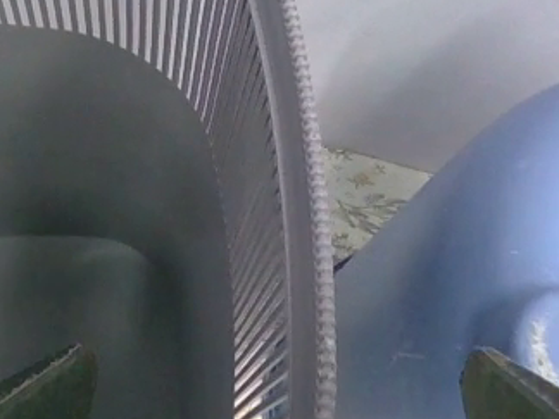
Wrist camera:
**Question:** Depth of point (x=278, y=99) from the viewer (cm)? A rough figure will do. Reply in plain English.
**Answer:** Depth: 17 centimetres.

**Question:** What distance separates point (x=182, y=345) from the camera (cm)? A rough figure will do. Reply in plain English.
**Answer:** I'd estimate 41 centimetres.

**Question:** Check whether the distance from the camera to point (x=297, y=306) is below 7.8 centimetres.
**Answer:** no

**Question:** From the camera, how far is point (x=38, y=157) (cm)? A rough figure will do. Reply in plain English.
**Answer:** 35 centimetres, roughly.

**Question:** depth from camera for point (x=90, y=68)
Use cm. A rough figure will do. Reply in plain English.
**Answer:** It's about 29 centimetres away.

